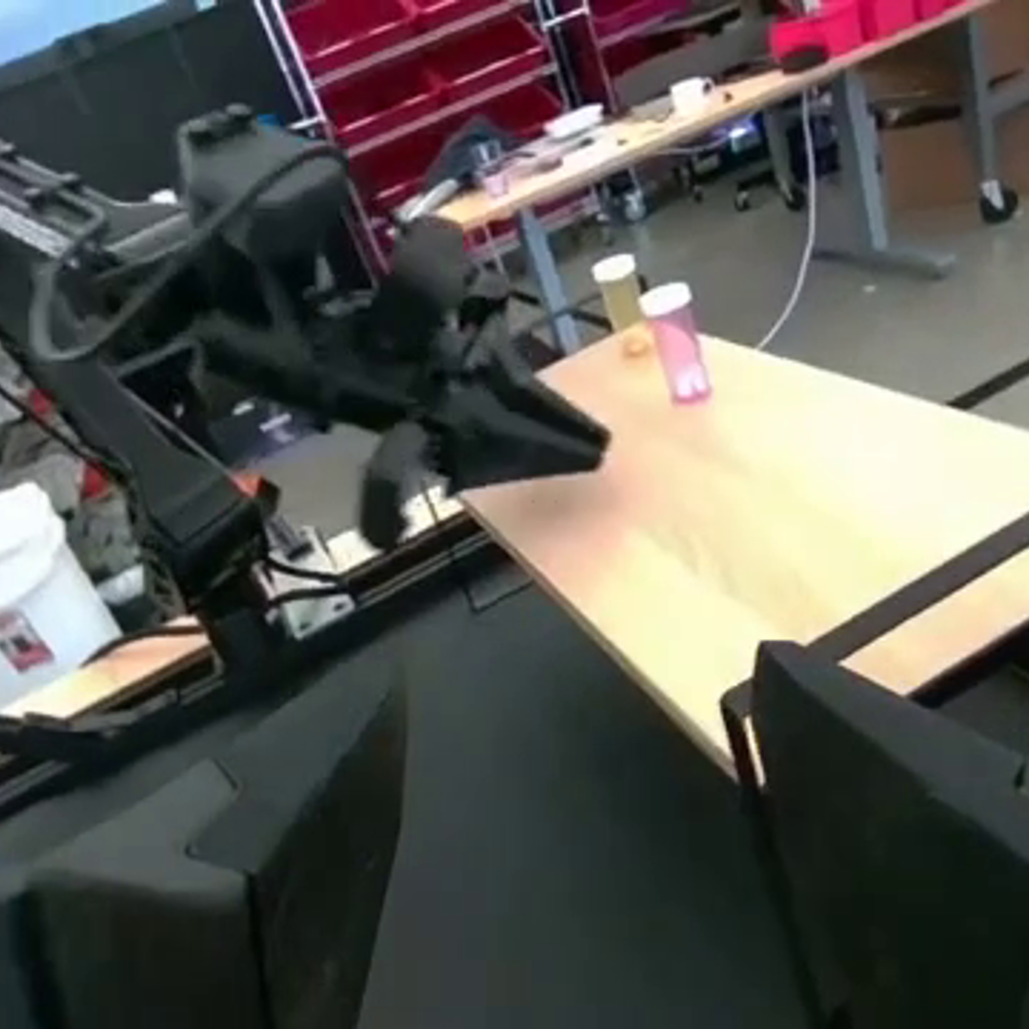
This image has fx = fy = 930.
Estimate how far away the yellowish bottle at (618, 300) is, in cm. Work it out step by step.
True size ≈ 4.8 cm
Edges: (612, 255), (622, 329)
Apparent size = √((622 − 612)² + (329 − 255)²) = 75 px
Depth = focal length × true size ÷ apparent size = 930 × 4.8 ÷ 75 = 59.5 cm
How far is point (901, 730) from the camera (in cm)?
7.9
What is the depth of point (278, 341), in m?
0.446
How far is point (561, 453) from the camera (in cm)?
44.9
